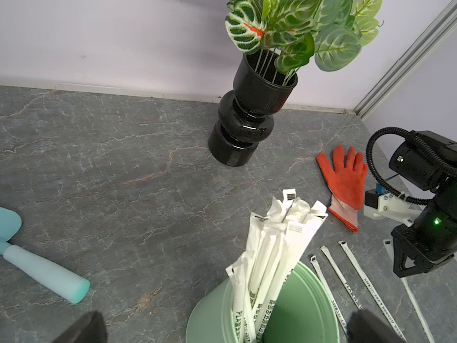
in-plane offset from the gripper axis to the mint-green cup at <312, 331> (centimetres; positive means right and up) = (+7.9, -12.1)
